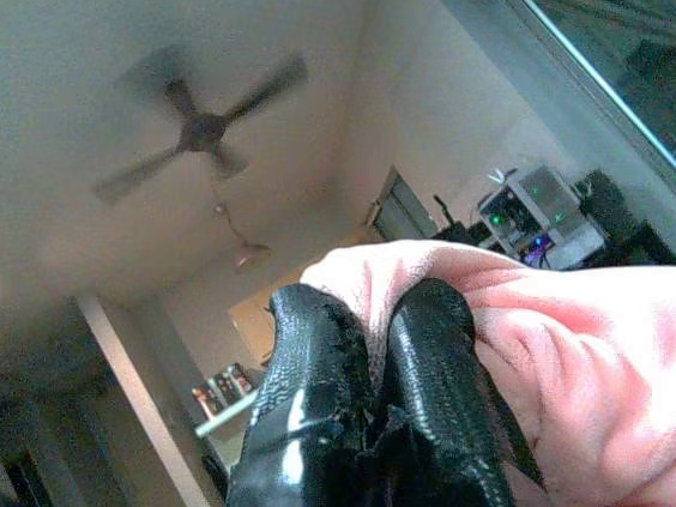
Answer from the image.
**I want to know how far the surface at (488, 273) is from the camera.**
10.4 cm.

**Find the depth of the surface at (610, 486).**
7.5 cm.

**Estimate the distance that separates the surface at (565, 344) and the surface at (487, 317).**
1.5 cm.

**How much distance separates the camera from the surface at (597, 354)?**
8.7 cm.

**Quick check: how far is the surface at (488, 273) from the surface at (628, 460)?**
4.1 cm.

